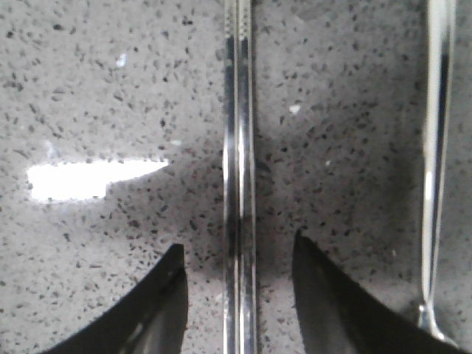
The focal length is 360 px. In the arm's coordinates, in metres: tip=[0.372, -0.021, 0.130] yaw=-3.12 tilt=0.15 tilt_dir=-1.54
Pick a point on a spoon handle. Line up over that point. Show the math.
Spoon handle: pixel (436, 147)
Spot straight below the gripper: (242, 247)
Gap right in the image ≈ 0.066 m
Gap up in the image ≈ 0.035 m
Image right, in the arm's axes = (cos(yaw), sin(yaw)) = (cos(-3.12), sin(-3.12)) = (-1.000, -0.022)
Image up, in the arm's axes = (-sin(yaw), cos(yaw)) = (0.022, -1.000)
Move = gap right × image right + gap up × image up = 0.066 × (-1.000, -0.022) + 0.035 × (0.022, -1.000) = (-0.065, -0.036) m
Target = tip + move = (0.372, -0.021) + (-0.065, -0.036) = (0.307, -0.057) m
Distance to move = √((-0.065)² + (-0.036)²) = 0.074 m
Lined up to begin with (within 0.02 m)? 0.074 ≥ 0.02, so no
